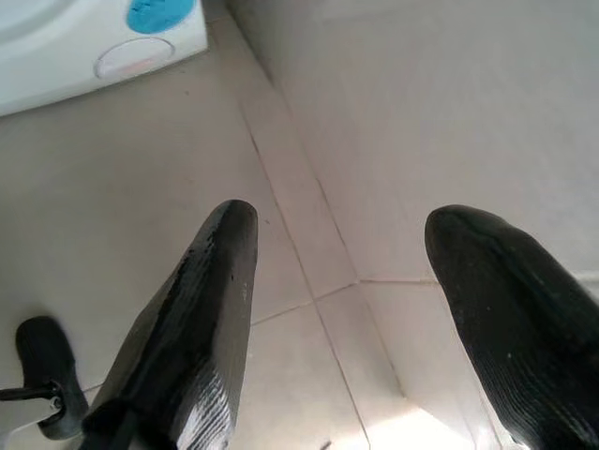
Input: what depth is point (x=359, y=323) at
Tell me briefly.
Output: Around 71 centimetres.
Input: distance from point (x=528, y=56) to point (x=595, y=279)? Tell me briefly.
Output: Estimated: 14 centimetres.
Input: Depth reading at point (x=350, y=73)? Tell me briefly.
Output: Roughly 43 centimetres from the viewpoint.
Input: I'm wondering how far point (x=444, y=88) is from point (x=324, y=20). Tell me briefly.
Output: Roughly 21 centimetres.
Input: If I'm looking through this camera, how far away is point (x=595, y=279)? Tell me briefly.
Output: Roughly 23 centimetres from the viewpoint.
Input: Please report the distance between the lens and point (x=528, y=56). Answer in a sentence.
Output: Its depth is about 21 centimetres.
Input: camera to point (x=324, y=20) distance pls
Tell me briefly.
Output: Roughly 44 centimetres from the viewpoint.
